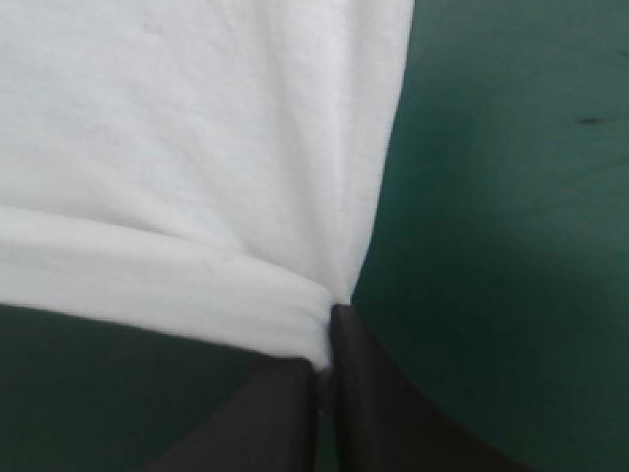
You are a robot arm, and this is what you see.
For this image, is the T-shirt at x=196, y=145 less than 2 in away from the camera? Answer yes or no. No.
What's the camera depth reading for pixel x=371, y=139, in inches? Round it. 5
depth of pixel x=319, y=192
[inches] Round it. 5
